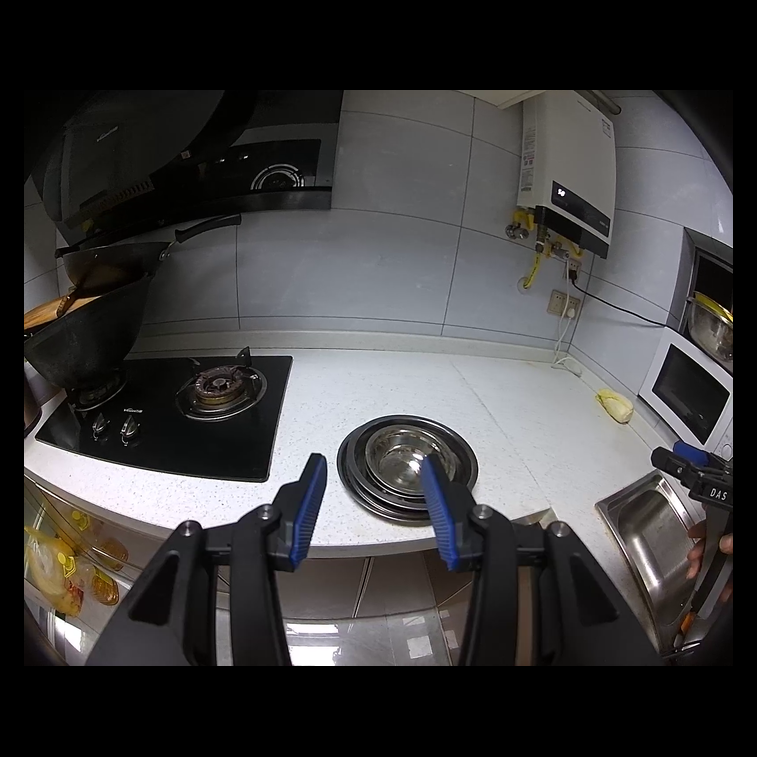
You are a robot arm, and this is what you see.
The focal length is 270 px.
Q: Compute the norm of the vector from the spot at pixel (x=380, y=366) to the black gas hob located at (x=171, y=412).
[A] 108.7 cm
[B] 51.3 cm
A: [B]
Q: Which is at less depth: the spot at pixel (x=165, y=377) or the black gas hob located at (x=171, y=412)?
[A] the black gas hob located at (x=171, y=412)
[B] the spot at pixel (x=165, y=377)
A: [A]
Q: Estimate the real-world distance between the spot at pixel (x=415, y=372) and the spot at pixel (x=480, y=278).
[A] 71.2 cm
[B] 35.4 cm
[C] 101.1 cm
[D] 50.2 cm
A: [B]
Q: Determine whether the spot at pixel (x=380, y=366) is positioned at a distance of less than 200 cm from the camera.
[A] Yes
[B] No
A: [A]
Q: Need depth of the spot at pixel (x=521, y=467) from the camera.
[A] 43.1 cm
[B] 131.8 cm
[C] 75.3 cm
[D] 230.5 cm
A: [A]
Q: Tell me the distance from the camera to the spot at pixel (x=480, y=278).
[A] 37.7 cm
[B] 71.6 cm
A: [B]
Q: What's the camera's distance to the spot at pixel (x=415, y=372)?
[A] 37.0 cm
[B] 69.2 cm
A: [B]
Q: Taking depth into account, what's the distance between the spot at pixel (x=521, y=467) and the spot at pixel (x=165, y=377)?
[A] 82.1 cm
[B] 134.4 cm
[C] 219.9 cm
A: [A]
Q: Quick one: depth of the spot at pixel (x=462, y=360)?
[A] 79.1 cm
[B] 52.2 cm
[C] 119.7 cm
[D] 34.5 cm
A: [A]
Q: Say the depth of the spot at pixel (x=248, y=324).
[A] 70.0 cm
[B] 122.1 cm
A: [A]
